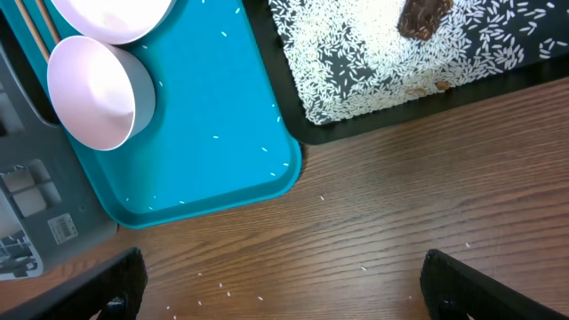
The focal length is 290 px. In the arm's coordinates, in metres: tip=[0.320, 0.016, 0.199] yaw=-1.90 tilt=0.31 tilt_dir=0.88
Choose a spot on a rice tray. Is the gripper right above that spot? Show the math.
Rice tray: at (382, 120)
Where the gripper would land: (342, 135)
Offset right in the picture ≈ 0.034 m
Offset up in the picture ≈ 0.015 m
Picture right, in the arm's axes = (cos(yaw), sin(yaw)) = (cos(-1.90), sin(-1.90)) = (-0.323, -0.946)
Picture up, in the arm's axes = (-sin(yaw), cos(yaw)) = (0.946, -0.323)
Move = offset right × picture right + offset up × picture up = 0.034 × (-0.323, -0.946) + 0.015 × (0.946, -0.323) = (0.003, -0.037) m
New position = tip + move = (0.320, 0.016) + (0.003, -0.037) = (0.323, -0.021) m
Distance to move = √(0.003² + (-0.037)²) = 0.037 m
Lined up (within 0.02 m)? 0.037 ≥ 0.02, so no
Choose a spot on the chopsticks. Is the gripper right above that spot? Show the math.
Chopsticks: at (30, 24)
Where the gripper would land: (342, 135)
Offset right in the picture ≈ -0.383 m
Offset up in the picture ≈ 0.108 m
Picture right, in the arm's axes = (cos(yaw), sin(yaw)) = (cos(-1.90), sin(-1.90)) = (-0.323, -0.946)
Picture up, in the arm's axes = (-sin(yaw), cos(yaw)) = (0.946, -0.323)
Move = offset right × picture right + offset up × picture up = -0.383 × (-0.323, -0.946) + 0.108 × (0.946, -0.323) = (0.226, 0.327) m
New position = tip + move = (0.320, 0.016) + (0.226, 0.327) = (0.546, 0.343) m
Distance to move = √(0.226² + 0.327²) = 0.397 m
Lined up (within 0.02 m)? 0.397 ≥ 0.02, so no
